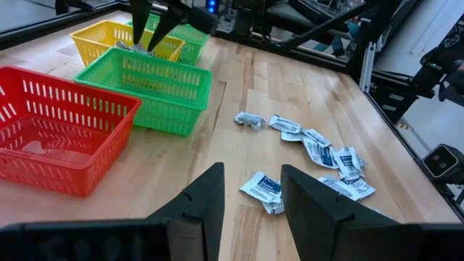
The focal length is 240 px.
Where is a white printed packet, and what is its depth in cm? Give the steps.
Location: (279, 122)
Edge pixels: (270, 119), (300, 131)
Span in pixels = sqrt((300 - 270)^2 + (131 - 119)^2) = 32 px
Real span ≈ 5.5 cm
Distance from the camera = focal length * real span / span in pixels = 240 * 5.5 / 32 = 41.2 cm
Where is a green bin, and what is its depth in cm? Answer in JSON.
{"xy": [170, 83], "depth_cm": 38.2}
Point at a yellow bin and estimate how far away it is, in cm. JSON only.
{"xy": [97, 32], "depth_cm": 42.6}
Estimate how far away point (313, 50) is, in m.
0.78
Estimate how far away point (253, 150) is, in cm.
34.5
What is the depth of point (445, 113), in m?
2.50
